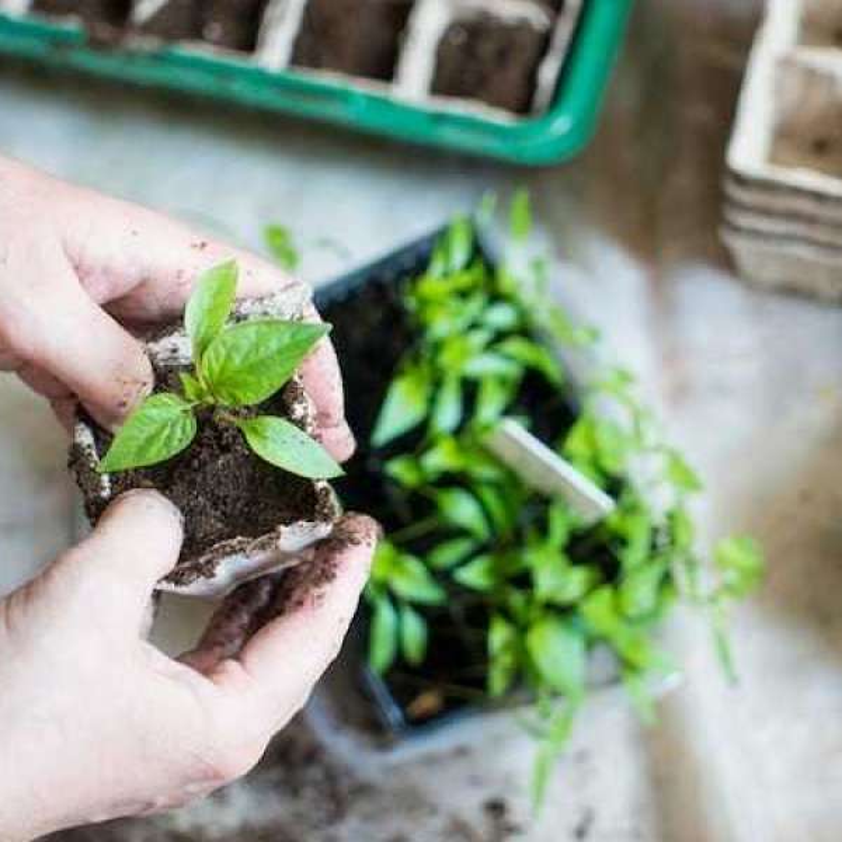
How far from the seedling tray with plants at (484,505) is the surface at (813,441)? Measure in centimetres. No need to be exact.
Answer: 14 cm
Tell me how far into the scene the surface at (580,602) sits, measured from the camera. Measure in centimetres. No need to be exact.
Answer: 79 cm
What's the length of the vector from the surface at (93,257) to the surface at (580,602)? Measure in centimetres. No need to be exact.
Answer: 20 cm
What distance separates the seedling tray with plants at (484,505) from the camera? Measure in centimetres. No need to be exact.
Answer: 80 cm
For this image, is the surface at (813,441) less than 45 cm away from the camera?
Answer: no
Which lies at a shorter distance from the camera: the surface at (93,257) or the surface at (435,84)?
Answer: the surface at (93,257)
